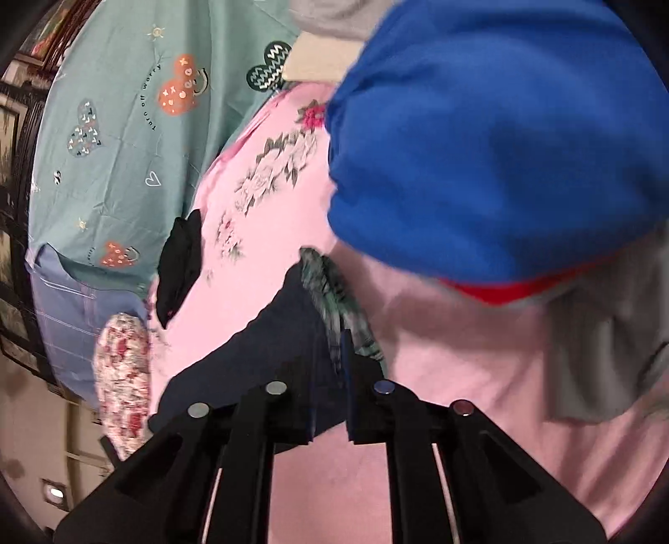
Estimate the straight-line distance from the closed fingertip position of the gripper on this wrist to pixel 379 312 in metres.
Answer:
0.05

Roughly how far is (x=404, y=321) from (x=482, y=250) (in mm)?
87

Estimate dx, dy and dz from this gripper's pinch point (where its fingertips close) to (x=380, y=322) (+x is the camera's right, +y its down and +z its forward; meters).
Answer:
(0.031, -0.004, 0.035)

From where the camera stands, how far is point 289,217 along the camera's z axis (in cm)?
30.6

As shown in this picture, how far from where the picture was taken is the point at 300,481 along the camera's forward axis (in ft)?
0.50

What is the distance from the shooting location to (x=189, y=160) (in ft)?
1.79

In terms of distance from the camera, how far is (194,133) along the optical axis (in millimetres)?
504

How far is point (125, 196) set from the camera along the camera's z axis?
0.53 m

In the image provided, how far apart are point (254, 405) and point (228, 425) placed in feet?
0.04

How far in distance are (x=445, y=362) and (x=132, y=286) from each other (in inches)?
41.31

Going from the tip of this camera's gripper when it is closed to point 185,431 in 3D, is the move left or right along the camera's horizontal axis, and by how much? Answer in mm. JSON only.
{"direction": "left", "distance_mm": 43}

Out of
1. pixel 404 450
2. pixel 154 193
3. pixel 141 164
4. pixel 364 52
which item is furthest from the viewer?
pixel 154 193

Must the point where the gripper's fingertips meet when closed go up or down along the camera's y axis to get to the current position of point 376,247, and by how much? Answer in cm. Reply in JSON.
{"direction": "up", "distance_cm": 4.7}

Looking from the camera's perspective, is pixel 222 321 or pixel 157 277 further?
pixel 157 277

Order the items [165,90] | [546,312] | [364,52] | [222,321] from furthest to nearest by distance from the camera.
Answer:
[165,90], [222,321], [364,52], [546,312]

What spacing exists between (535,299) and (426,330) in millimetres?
65

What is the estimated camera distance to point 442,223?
0.277ft

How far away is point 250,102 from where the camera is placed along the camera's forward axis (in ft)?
1.72

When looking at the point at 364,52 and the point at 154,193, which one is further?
the point at 154,193

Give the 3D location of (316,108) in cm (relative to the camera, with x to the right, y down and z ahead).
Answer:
(-2.5, -27.3, 36.7)

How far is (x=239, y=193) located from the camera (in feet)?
1.49

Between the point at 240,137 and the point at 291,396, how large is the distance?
0.60m

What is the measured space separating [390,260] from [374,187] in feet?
0.11

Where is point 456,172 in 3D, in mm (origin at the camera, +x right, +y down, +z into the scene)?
(43, -34, 76)

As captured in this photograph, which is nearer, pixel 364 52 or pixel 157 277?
pixel 364 52

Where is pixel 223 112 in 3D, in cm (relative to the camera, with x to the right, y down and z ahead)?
(-26.6, -39.2, 50.3)

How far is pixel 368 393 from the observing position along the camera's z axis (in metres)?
0.08
